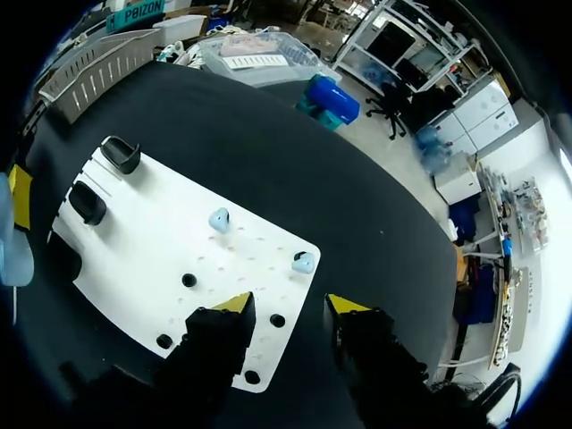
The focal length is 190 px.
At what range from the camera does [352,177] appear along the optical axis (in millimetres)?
247

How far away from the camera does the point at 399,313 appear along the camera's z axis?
21.1 cm

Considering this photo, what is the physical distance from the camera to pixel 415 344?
20.7 centimetres

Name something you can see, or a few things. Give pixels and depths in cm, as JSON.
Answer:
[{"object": "blue earbud", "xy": [304, 261], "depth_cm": 14.2}, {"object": "white board", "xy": [152, 241], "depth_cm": 13.2}]

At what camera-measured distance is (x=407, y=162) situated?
178.5cm

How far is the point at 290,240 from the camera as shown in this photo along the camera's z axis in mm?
178

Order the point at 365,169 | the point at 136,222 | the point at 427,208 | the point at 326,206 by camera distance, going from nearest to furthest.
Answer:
the point at 136,222 < the point at 326,206 < the point at 365,169 < the point at 427,208

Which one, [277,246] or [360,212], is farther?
[360,212]

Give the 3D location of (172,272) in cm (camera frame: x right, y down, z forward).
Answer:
(-9.8, 4.0, 13.2)

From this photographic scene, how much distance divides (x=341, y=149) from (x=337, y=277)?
0.18 m

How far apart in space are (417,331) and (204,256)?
0.32m

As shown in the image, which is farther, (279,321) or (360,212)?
(360,212)

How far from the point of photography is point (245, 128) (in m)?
0.21

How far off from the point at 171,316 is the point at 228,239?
8.7cm

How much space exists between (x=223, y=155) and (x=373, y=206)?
20.3 cm

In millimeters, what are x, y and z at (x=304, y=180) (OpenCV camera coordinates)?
(17, -52, 215)

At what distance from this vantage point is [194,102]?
0.20 m

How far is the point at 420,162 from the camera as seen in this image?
1961 mm
